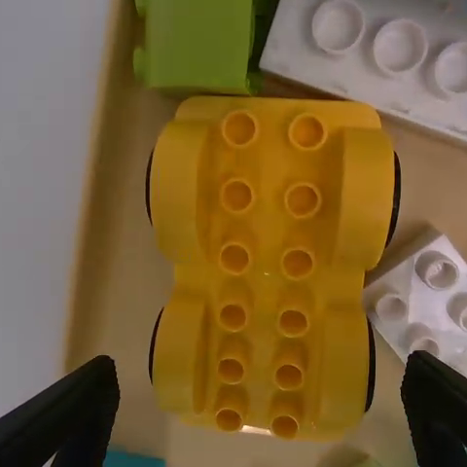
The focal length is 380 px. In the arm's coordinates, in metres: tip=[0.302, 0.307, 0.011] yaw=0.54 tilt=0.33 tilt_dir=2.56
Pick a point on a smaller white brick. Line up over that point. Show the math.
Smaller white brick: at (466, 317)
Where the gripper would land: (277, 319)
Error right in the image ≈ 0.058 m
Error up in the image ≈ 0.007 m
Image right, in the arm's axes = (cos(yaw), sin(yaw)) = (cos(0.54), sin(0.54)) = (0.858, 0.514)
Image up, in the arm's axes = (-sin(yaw), cos(yaw)) = (-0.514, 0.858)
Move = error right × image right + error up × image up = 0.058 × (0.858, 0.514) + 0.007 × (-0.514, 0.858) = (0.046, 0.036) m
New position = tip + move = (0.302, 0.307) + (0.046, 0.036) = (0.348, 0.343) m
Length of the move = √(0.046² + 0.036²) = 0.058 m
Already lined up (within 0.02 m)? 0.058 ≥ 0.02, so no
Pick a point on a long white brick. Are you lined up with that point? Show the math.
Long white brick: at (426, 73)
Where the gripper would land: (277, 319)
Error right in the image ≈ 0.041 m
Error up in the image ≈ 0.074 m
Image right, in the arm's axes = (cos(yaw), sin(yaw)) = (cos(0.54), sin(0.54)) = (0.858, 0.514)
Image up, in the arm's axes = (-sin(yaw), cos(yaw)) = (-0.514, 0.858)
Move = error right × image right + error up × image up = 0.041 × (0.858, 0.514) + 0.074 × (-0.514, 0.858) = (-0.003, 0.085) m
New position = tip + move = (0.302, 0.307) + (-0.003, 0.085) = (0.299, 0.392) m
Length of the move = √((-0.003)² + 0.085²) = 0.085 m
Lined up (within 0.02 m)? 0.085 ≥ 0.02, so no
